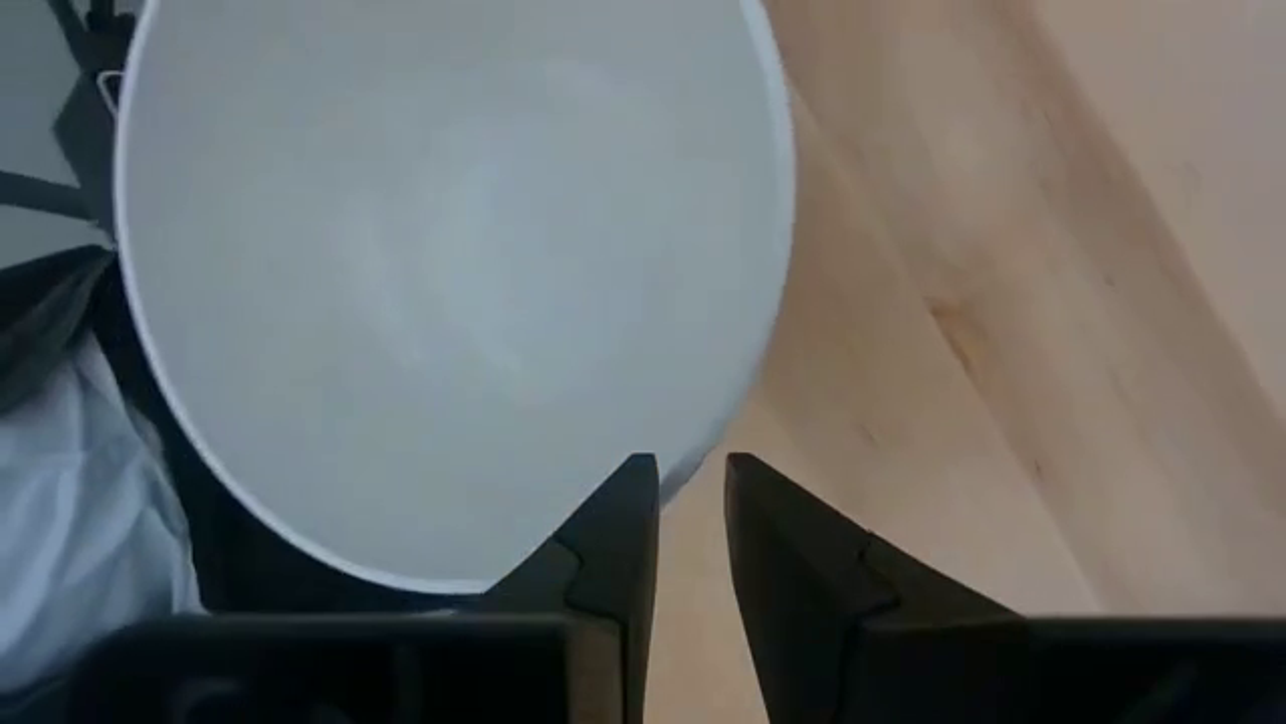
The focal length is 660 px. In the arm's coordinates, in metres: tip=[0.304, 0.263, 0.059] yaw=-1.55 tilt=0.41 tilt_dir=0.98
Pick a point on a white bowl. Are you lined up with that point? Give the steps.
White bowl: pixel (457, 190)
Spot straight below the gripper: (767, 406)
Error right in the image ≈ -0.080 m
Error up in the image ≈ 0.056 m
Image right, in the arm's axes = (cos(yaw), sin(yaw)) = (cos(-1.55), sin(-1.55)) = (0.021, -1.000)
Image up, in the arm's axes = (-sin(yaw), cos(yaw)) = (1.000, 0.021)
Move = error right × image right + error up × image up = -0.080 × (0.021, -1.000) + 0.056 × (1.000, 0.021) = (0.054, 0.081) m
New position = tip + move = (0.304, 0.263) + (0.054, 0.081) = (0.358, 0.344) m
Distance to move = √(0.054² + 0.081²) = 0.097 m
Lined up (within 0.02 m)? 0.097 ≥ 0.02, so no
